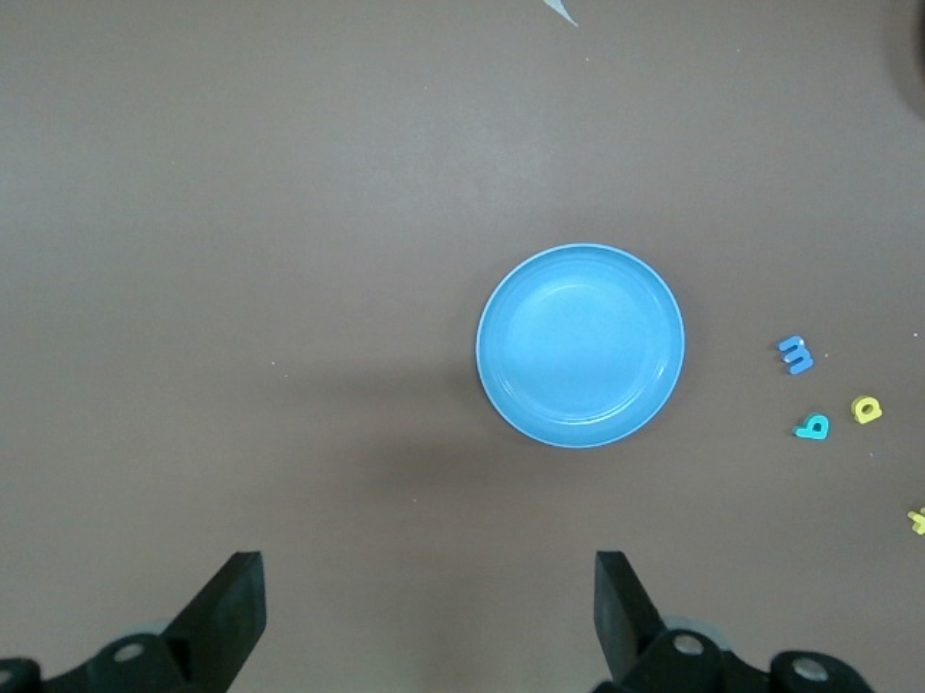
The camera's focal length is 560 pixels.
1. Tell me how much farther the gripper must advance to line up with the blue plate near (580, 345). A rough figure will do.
39cm
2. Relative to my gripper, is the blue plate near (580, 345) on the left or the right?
right
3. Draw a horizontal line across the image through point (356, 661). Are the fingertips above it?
yes
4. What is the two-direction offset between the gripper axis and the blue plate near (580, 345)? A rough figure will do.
right 12cm and up 4cm
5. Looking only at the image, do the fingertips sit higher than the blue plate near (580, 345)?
no
